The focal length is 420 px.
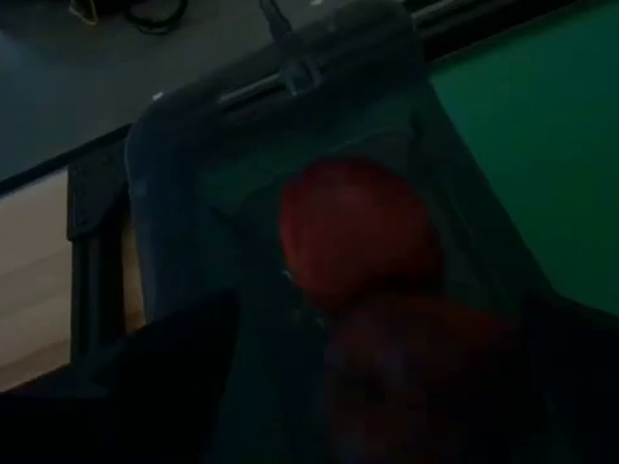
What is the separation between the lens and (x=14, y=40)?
2.321 meters

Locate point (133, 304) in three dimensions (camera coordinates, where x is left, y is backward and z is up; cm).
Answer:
(10.7, -26.6, -4.5)

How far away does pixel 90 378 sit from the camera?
0.063 m

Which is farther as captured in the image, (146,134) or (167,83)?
(167,83)

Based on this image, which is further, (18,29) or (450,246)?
(18,29)

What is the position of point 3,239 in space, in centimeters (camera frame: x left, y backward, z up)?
(22.8, -33.2, -0.5)

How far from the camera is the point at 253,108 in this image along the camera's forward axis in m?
0.231

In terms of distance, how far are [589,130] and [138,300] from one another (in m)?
0.279

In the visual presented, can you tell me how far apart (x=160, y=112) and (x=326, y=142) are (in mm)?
93

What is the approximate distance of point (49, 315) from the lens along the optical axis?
0.285 meters

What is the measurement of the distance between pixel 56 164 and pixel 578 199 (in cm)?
211.8

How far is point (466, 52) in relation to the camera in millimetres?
259

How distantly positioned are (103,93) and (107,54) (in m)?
0.234

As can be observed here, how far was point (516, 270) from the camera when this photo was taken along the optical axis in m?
0.197

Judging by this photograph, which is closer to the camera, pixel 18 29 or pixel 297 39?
pixel 297 39

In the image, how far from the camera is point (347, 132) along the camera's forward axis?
25.2 centimetres

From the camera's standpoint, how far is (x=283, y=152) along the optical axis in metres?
0.255

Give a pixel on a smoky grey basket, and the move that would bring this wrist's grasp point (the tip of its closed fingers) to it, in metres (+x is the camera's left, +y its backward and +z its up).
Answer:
(280, 129), offset (0.037, -0.138, 0.080)
